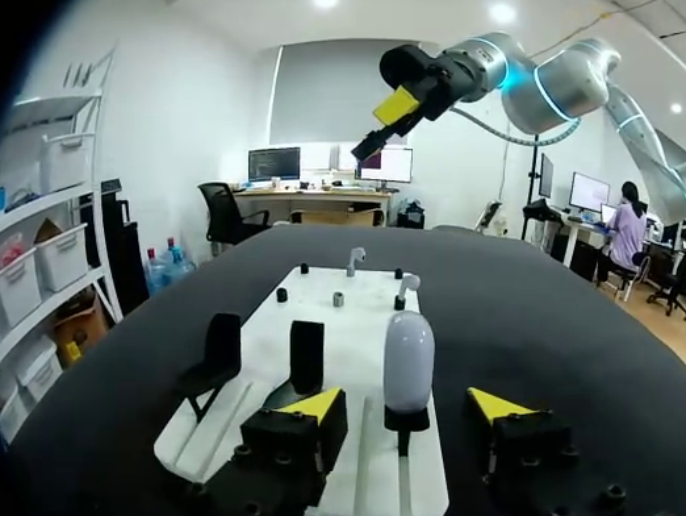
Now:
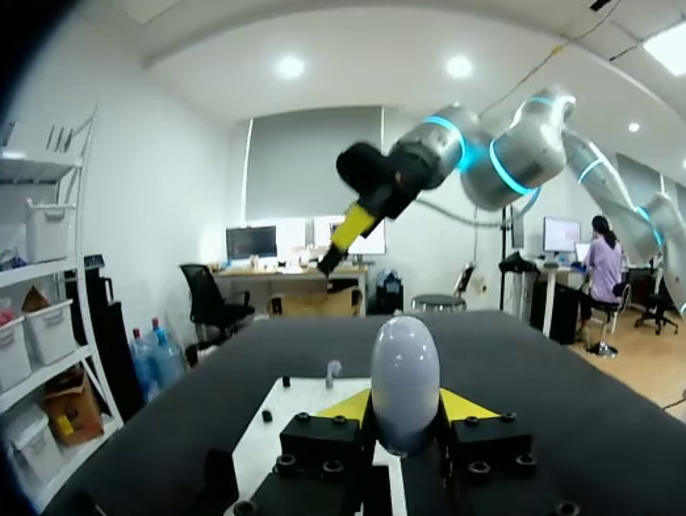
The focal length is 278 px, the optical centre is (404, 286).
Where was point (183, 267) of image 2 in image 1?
[202, 187]
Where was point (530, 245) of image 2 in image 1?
[556, 197]
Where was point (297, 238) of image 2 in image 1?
[321, 162]
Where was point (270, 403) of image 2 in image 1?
[286, 285]
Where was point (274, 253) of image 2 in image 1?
[296, 175]
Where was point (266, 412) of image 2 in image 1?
[282, 291]
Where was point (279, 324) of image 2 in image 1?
[298, 226]
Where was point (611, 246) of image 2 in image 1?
[637, 215]
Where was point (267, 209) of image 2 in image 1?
[291, 134]
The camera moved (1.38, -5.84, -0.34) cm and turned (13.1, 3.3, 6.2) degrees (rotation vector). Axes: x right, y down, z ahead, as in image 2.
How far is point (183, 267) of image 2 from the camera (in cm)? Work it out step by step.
Same point in image 1: (202, 187)
Lens distortion: too large to triangulate
Depth by eye ≈ 168.1 cm
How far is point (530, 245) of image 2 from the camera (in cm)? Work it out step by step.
Same point in image 1: (556, 197)
Lens distortion: too large to triangulate
Depth by eye ≈ 283.4 cm
